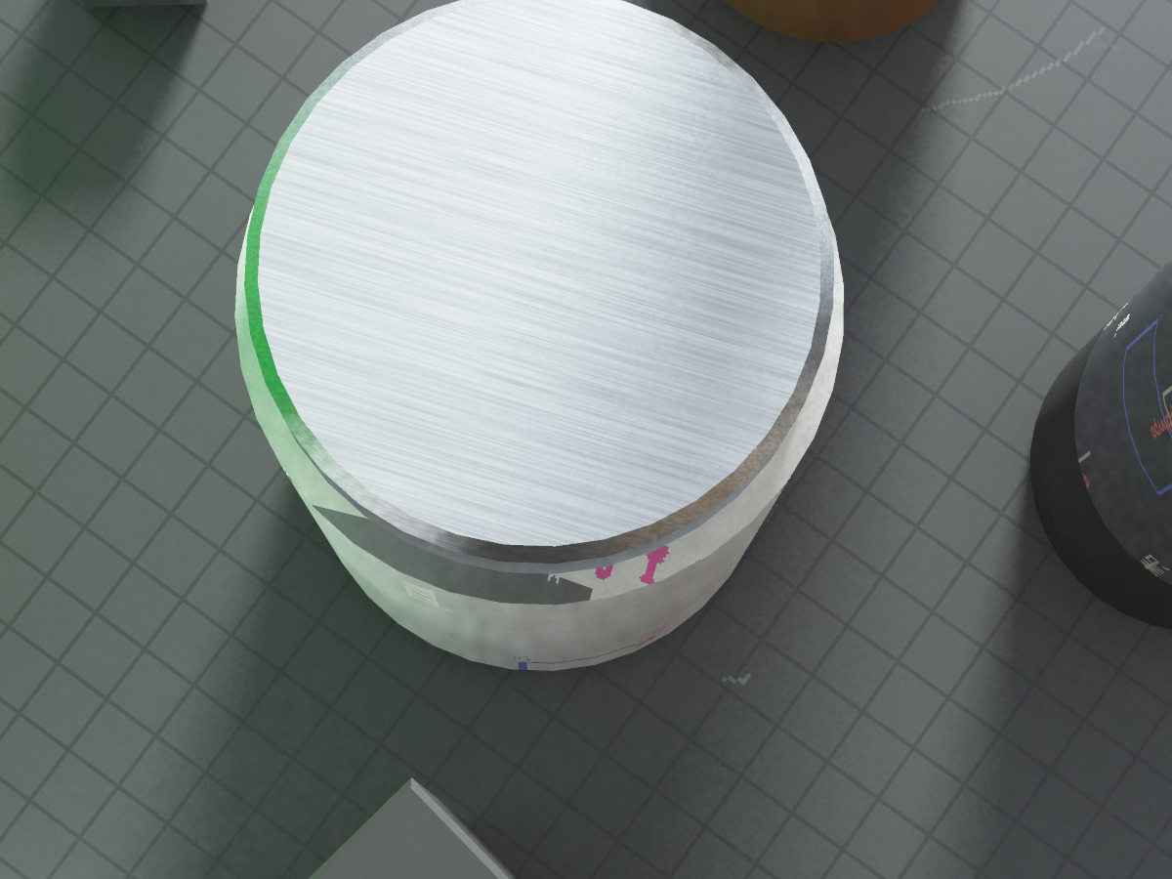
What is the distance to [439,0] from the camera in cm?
47.7

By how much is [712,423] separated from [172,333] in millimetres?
167

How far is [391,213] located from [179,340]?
0.468ft

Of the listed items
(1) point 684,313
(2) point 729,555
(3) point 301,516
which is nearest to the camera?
(1) point 684,313

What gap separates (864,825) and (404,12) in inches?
6.84

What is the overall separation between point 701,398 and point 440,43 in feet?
0.194

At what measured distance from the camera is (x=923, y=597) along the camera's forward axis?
0.459 meters

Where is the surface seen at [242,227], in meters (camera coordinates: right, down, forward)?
(-0.064, -0.040, 0.469)

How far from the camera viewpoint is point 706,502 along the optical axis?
327 millimetres

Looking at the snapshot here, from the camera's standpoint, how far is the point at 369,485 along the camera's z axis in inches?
12.81

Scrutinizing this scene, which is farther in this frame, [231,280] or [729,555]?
[231,280]

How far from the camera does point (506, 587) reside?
342 millimetres

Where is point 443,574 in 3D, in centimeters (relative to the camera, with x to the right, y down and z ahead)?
(-1.9, 1.8, 34.2)

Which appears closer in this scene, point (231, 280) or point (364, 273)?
point (364, 273)

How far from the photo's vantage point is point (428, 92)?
33.5 cm

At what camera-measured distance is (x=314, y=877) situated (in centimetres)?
26.6

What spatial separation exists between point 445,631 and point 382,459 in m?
0.088

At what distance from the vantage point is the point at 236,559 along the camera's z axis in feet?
1.503

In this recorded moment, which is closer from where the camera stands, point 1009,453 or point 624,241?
point 624,241

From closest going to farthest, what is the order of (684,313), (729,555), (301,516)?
(684,313) < (729,555) < (301,516)

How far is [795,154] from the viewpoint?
0.334 meters

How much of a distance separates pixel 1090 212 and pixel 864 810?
0.119 m

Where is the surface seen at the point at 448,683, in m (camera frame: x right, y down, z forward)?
(-0.025, 0.044, 0.455)
